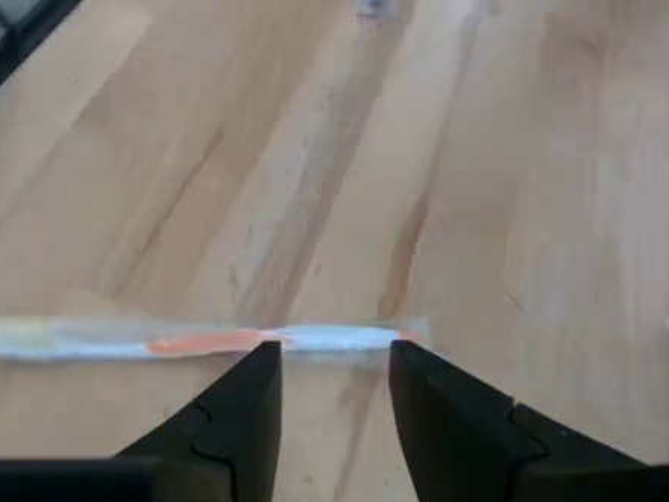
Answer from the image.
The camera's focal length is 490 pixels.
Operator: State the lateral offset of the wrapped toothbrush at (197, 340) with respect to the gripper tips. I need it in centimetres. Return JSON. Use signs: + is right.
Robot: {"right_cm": -4.8}
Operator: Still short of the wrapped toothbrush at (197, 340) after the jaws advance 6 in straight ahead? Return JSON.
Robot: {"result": false}
